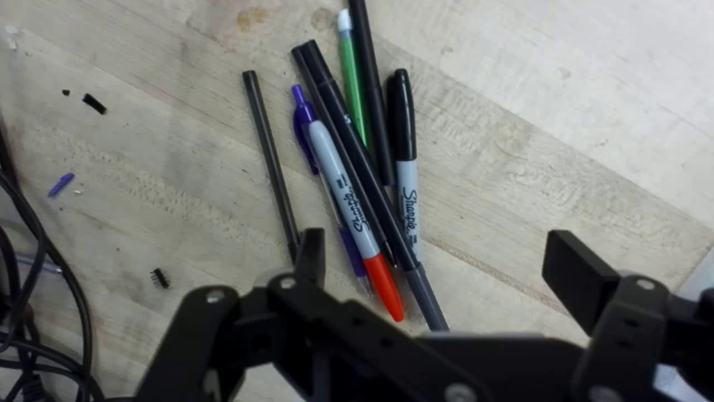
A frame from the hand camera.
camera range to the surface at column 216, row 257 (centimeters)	27.2
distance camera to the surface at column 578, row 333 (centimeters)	27.5
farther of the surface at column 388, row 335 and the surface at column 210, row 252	surface at column 210, row 252
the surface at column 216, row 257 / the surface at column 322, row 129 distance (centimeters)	11.6
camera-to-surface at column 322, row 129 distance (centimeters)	22.7
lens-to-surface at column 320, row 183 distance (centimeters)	25.4
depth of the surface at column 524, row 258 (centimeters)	26.2
